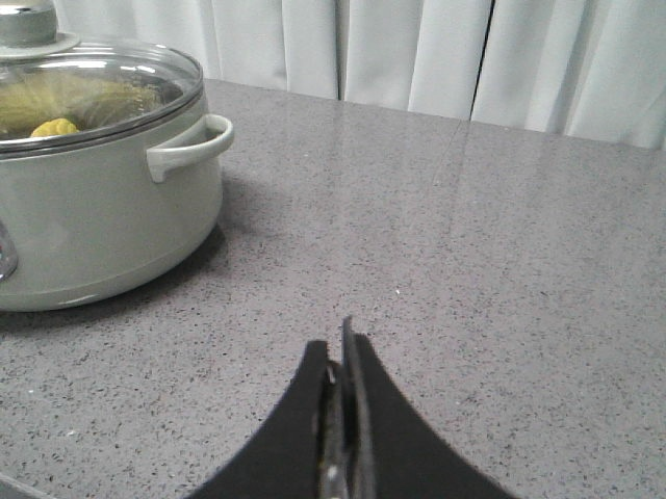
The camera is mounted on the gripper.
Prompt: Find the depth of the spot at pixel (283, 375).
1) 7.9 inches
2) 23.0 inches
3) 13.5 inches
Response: 3

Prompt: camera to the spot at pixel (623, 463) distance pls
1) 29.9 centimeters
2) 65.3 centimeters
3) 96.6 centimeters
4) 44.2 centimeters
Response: 1

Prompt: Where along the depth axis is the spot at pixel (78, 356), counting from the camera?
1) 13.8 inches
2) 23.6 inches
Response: 1

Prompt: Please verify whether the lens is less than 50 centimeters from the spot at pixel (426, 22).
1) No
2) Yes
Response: 1

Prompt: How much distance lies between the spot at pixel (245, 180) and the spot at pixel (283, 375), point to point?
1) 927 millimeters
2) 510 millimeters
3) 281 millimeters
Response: 3

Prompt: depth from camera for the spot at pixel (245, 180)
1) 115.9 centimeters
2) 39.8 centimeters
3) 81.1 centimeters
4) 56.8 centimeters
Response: 4

